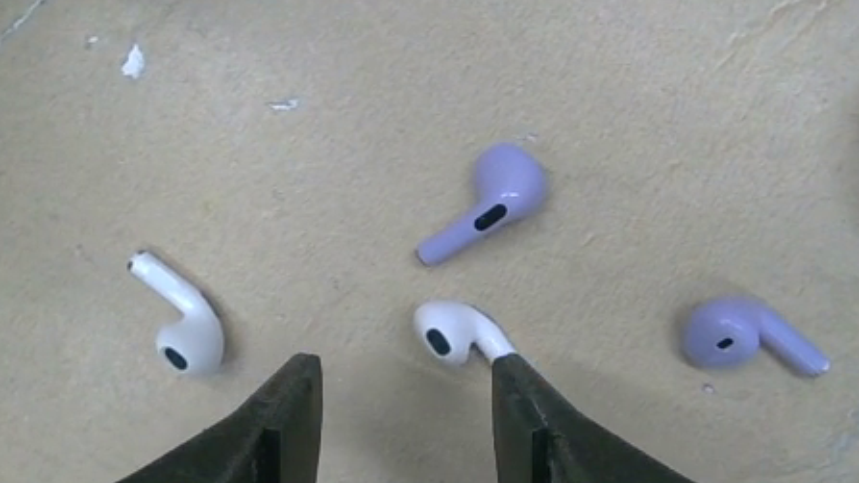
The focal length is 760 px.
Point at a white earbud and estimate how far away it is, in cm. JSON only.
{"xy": [193, 343], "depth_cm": 16.9}
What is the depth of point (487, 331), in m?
0.17
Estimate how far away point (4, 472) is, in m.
0.19
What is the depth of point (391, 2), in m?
0.17
